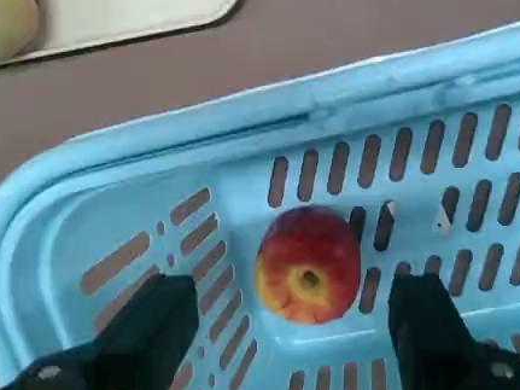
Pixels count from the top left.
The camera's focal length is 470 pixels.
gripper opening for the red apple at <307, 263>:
62 mm
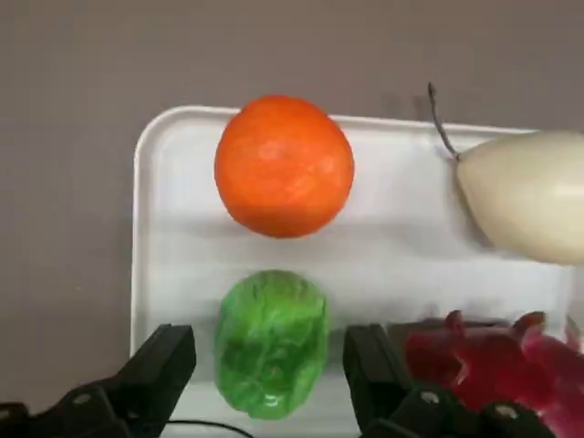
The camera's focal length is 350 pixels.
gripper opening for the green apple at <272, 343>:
60 mm
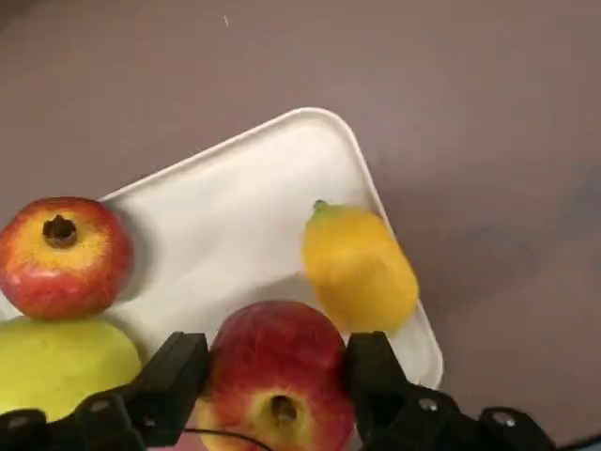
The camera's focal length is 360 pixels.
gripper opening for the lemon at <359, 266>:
55 mm
